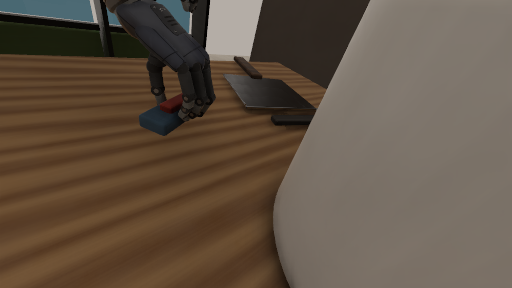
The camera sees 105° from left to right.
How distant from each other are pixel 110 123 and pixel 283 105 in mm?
448

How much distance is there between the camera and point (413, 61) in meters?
0.11

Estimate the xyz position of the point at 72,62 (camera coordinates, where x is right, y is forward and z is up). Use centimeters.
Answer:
(-49.9, 54.0, 22.1)

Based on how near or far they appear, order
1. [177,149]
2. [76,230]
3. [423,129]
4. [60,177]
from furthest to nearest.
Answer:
[177,149]
[60,177]
[76,230]
[423,129]

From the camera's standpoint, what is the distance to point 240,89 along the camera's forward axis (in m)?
0.65

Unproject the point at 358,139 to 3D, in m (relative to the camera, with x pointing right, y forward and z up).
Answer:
(0.076, 0.148, 0.003)

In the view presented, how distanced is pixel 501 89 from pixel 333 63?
1.63 metres

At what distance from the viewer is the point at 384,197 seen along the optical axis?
0.13 metres

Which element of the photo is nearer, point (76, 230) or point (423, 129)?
point (423, 129)

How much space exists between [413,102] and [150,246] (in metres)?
0.29

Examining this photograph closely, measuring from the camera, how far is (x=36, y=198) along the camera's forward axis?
25.0 centimetres

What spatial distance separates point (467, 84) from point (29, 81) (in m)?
0.69

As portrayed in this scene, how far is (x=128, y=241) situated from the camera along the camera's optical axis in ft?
0.78

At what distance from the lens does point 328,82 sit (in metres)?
1.59

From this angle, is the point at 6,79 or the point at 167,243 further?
the point at 6,79

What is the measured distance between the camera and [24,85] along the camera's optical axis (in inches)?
16.33

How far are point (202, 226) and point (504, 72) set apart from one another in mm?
299

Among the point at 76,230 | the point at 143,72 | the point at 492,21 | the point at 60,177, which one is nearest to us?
the point at 492,21

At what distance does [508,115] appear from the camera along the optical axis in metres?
0.08

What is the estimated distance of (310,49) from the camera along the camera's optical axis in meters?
1.63

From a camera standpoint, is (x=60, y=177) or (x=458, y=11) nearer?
(x=458, y=11)

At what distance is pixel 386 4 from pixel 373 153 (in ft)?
0.35

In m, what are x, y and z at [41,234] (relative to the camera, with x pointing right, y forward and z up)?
(-0.240, 0.222, -0.101)
